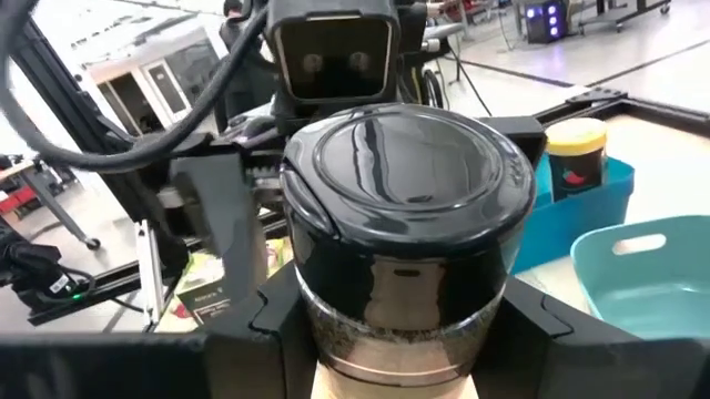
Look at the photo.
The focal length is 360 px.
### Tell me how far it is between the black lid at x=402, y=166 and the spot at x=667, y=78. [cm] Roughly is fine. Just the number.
340

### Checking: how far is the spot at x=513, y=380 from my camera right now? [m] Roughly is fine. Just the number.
0.07

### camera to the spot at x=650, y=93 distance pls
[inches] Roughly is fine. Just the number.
95

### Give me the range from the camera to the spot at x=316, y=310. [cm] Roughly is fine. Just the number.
7

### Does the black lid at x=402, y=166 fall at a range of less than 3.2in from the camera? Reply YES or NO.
YES

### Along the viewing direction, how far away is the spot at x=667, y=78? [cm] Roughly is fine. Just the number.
252

